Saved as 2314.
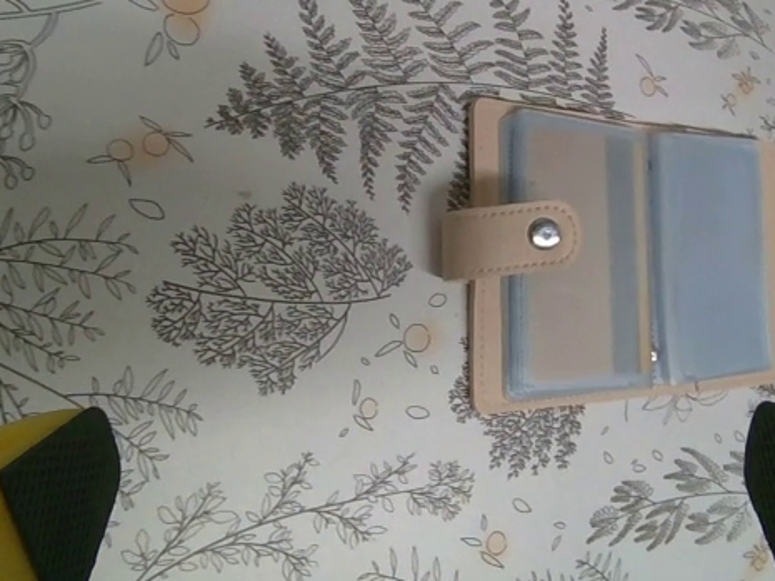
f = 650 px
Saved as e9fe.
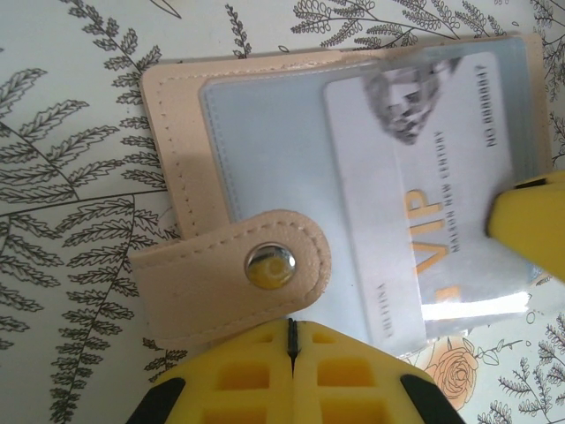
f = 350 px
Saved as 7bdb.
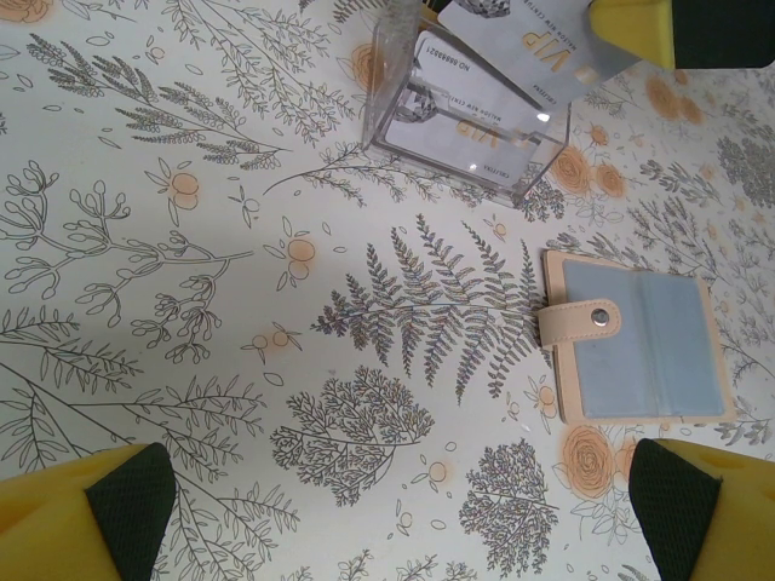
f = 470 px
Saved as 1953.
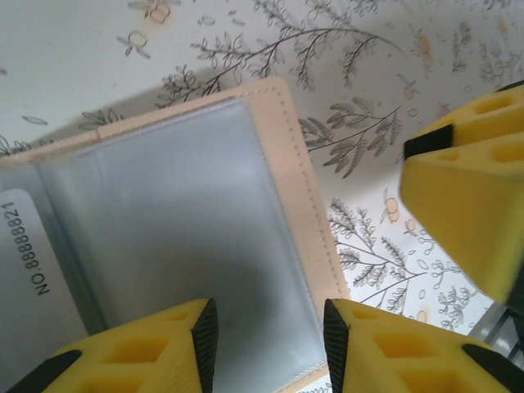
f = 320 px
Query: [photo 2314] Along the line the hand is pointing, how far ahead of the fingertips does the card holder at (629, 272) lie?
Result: approximately 13.1 cm
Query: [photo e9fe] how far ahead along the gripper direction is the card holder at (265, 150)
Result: approximately 2.1 cm
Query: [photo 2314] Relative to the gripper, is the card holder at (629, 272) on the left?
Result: no
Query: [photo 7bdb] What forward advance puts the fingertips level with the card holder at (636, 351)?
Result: approximately 17.3 cm
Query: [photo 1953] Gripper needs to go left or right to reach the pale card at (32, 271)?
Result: left
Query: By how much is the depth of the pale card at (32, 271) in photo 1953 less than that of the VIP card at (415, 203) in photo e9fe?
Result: 2.4 cm
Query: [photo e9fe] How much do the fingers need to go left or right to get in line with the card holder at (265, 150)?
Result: left 0.7 cm
